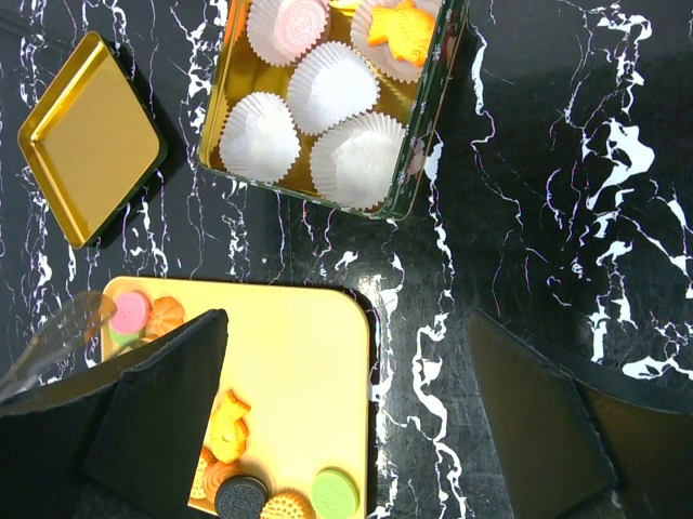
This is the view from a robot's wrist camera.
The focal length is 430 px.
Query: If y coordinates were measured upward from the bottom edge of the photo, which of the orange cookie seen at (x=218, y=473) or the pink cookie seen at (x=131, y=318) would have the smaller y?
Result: the orange cookie
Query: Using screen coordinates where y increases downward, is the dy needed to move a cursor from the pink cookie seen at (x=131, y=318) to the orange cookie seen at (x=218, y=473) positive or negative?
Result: positive
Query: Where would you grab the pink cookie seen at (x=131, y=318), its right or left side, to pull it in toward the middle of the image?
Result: right
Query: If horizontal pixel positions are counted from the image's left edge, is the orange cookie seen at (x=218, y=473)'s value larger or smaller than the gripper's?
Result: smaller
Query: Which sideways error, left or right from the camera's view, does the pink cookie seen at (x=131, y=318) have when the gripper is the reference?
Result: left
